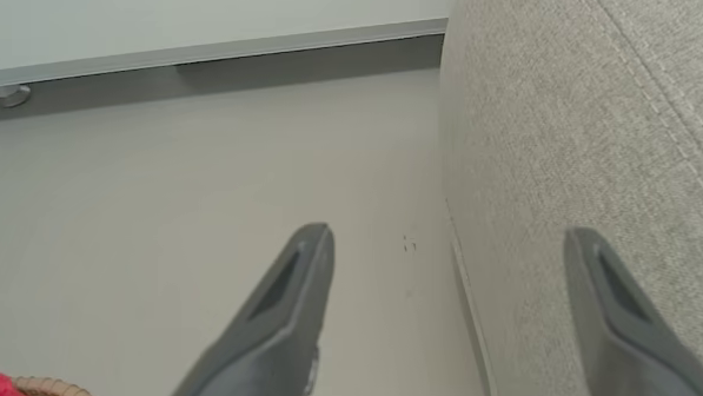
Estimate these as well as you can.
Between the point at (65, 330) and the point at (433, 45), which is further from where the shot was taken? Answer in JSON.
Answer: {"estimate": "point at (433, 45)"}
Quick one: depth of the point at (244, 389) (cm)? Answer in JSON.
Answer: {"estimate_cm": 7.6}
what depth is the point at (196, 133) at
I need it in cm. Answer in JSON.
Answer: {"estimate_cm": 71.5}
